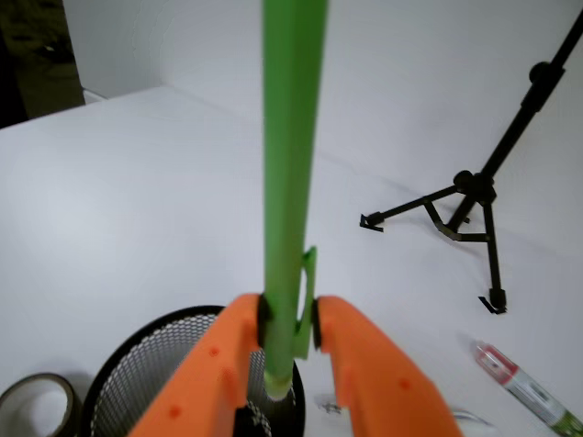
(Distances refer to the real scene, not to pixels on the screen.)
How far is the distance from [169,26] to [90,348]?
530 millimetres

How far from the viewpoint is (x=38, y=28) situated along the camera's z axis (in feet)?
8.254

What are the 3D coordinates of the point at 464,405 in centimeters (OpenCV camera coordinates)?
(14.0, 15.2, 24.6)

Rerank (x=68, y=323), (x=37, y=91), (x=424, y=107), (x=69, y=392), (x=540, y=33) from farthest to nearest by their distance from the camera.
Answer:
(x=37, y=91)
(x=424, y=107)
(x=540, y=33)
(x=68, y=323)
(x=69, y=392)

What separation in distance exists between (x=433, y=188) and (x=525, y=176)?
0.376 feet

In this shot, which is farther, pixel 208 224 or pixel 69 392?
pixel 208 224

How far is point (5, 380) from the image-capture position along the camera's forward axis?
0.689ft

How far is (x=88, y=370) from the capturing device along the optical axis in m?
0.225

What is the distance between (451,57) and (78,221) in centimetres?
46.3

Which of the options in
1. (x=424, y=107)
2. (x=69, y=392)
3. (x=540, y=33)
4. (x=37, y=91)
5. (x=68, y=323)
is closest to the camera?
(x=69, y=392)

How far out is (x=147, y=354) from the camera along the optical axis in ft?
0.516

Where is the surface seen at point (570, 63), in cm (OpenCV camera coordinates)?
(31.2, -17.3, 33.7)

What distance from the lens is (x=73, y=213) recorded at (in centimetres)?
33.7

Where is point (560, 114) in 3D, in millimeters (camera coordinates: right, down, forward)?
(321, -125, 363)

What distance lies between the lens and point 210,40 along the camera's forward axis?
52.6 centimetres

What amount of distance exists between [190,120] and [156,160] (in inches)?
5.17

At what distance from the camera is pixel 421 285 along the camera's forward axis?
344 millimetres

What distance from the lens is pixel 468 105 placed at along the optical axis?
398mm

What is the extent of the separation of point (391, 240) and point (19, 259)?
1.265 ft

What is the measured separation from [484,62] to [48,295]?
0.508 m

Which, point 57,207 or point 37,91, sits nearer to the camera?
point 57,207

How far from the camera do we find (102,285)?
27.9 cm

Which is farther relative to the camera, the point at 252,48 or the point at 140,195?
the point at 252,48
